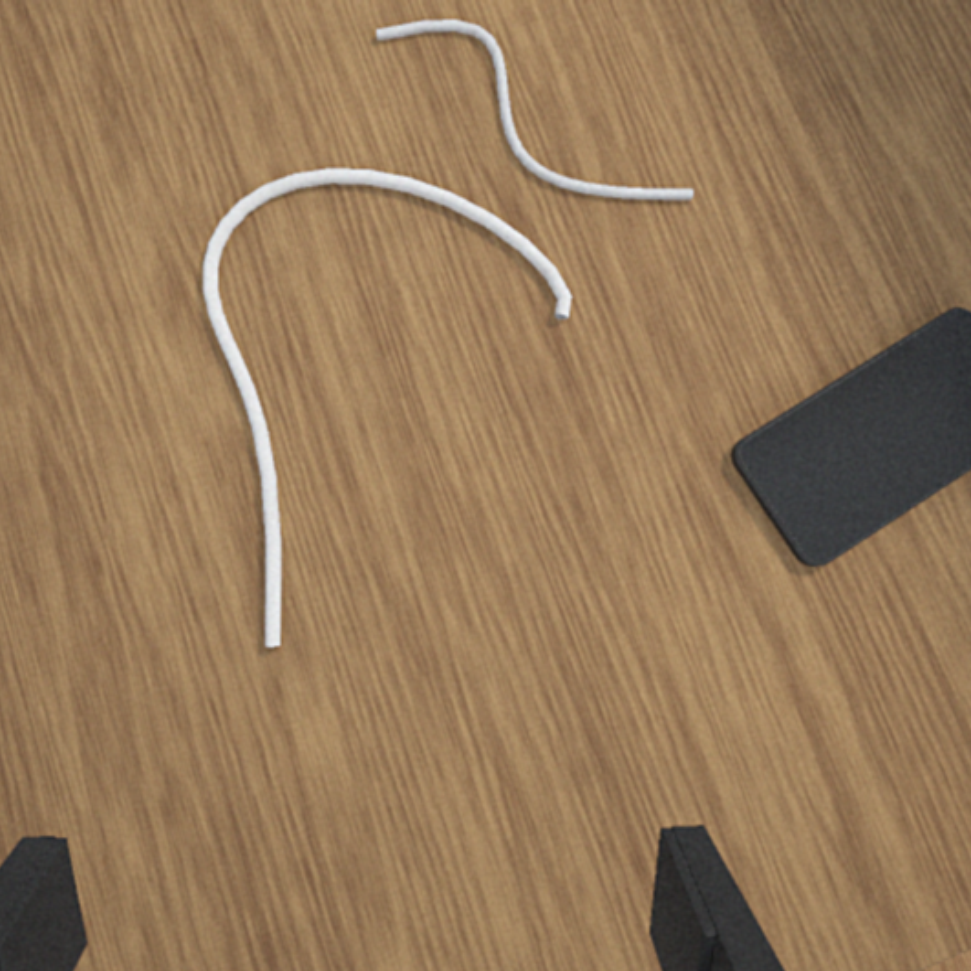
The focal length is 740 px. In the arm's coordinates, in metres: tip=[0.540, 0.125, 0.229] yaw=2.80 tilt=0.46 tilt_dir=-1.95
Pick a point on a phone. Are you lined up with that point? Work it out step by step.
Phone: pixel (885, 436)
Going straight down, the gripper lands at: (397, 701)
Gap right in the image ≈ 0.238 m
Gap up in the image ≈ 0.122 m
Image right, in the arm's axes = (cos(yaw), sin(yaw)) = (cos(2.80), sin(2.80)) = (-0.942, 0.335)
Image up, in the arm's axes = (-sin(yaw), cos(yaw)) = (-0.335, -0.942)
Move = gap right · image right + gap up · image up = 0.238 · (-0.942, 0.335) + 0.122 · (-0.335, -0.942) = (-0.265, -0.035) m
Target = tip + move = (0.540, 0.125) + (-0.265, -0.035) = (0.275, 0.090) m
Length of the move = √((-0.265)² + (-0.035)²) = 0.267 m
Lined up (within 0.02 m)? 0.267 ≥ 0.02, so no
